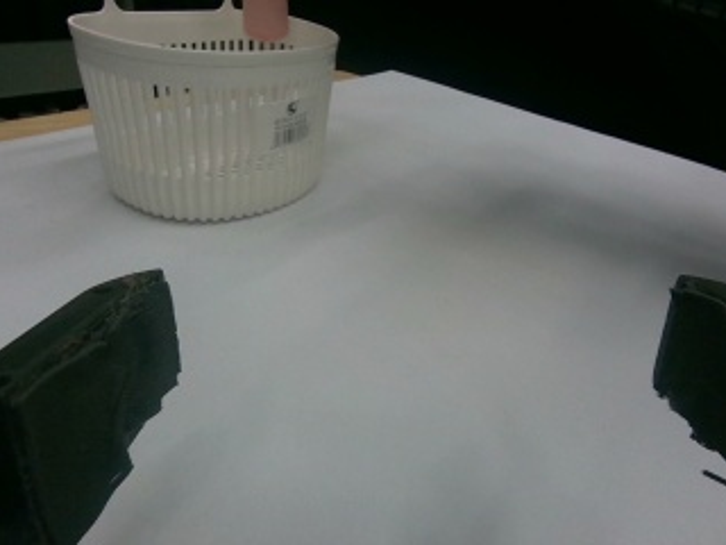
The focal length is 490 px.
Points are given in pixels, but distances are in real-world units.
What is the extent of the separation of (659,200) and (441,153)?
196 millimetres

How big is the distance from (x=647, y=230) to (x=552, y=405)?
0.23 m

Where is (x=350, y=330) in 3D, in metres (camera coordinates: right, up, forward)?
(-0.006, -0.028, 0.240)

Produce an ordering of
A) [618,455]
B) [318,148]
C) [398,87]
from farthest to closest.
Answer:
1. [398,87]
2. [318,148]
3. [618,455]

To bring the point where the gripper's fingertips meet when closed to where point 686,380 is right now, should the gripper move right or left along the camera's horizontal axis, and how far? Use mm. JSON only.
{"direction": "right", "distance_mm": 43}

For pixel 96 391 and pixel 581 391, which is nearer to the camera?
pixel 96 391

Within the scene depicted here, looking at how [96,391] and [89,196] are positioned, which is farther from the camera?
[89,196]

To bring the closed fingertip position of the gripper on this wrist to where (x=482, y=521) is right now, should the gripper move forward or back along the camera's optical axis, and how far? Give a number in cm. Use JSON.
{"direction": "forward", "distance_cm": 5.5}

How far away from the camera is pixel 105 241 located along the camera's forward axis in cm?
27.7

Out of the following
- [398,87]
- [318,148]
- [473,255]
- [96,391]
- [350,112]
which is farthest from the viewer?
[398,87]

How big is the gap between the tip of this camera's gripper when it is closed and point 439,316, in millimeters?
148

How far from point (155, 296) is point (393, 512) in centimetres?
12.4

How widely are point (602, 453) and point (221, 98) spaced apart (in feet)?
0.81

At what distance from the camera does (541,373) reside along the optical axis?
232 mm

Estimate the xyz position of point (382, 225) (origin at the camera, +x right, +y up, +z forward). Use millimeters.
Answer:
(13, 31, 332)

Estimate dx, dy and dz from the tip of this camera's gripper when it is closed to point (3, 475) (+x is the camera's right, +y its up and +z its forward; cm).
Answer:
(-5.2, -1.6, -5.7)

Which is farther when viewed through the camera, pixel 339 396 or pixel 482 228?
pixel 482 228

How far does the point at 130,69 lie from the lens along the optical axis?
0.25 meters

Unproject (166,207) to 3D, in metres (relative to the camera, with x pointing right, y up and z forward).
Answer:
(-0.117, 0.039, 0.296)

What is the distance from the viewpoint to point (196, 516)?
0.16m

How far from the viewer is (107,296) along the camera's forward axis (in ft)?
0.26

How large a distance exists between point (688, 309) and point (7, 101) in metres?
1.93

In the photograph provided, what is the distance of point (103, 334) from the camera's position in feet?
0.23

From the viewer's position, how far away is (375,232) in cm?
32.3

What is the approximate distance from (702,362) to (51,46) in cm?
194.5

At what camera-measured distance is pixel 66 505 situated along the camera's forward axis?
0.06 meters

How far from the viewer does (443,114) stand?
560mm
